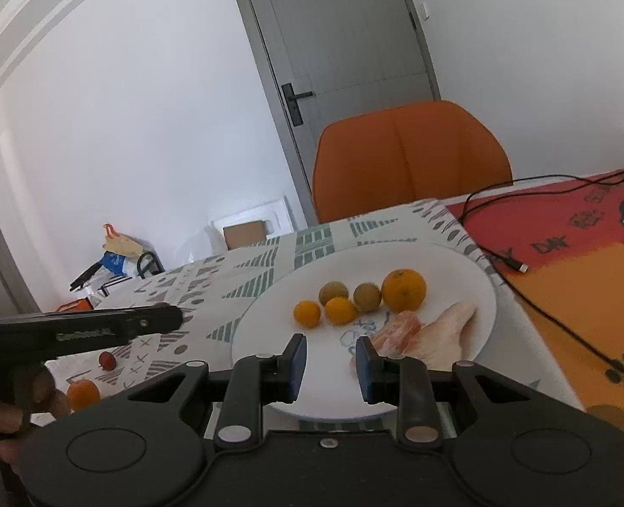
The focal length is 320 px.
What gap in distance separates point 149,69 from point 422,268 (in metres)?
1.902

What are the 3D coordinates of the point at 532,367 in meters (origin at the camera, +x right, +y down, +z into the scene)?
(0.139, 0.071, 0.156)

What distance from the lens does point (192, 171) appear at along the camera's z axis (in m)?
1.687

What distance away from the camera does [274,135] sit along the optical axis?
5.255 feet

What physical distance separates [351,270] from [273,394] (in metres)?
0.226

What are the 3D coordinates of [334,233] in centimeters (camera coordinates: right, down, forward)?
(3.4, -2.9, 47.4)

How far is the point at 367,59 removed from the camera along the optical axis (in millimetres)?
1414

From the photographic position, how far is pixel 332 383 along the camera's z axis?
212 millimetres

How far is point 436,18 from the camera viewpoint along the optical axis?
43.10 inches

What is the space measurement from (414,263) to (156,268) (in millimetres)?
1933

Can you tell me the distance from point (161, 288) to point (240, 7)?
1.584m

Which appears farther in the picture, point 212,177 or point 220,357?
point 212,177

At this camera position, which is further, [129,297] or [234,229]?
[234,229]

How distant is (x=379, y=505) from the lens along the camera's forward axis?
3.7 centimetres

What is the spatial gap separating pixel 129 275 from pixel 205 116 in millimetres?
1014

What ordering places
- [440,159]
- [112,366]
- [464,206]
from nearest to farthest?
[112,366] → [464,206] → [440,159]

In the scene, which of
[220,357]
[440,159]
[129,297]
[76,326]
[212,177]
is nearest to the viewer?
[76,326]

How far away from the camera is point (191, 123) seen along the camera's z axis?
1.576m

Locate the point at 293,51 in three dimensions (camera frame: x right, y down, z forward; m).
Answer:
(-0.108, -1.042, 1.409)

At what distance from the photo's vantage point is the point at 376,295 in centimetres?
26.2

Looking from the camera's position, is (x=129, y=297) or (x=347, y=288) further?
(x=129, y=297)

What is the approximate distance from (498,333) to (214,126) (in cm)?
171.5

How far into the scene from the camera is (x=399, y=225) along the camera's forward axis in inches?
16.89
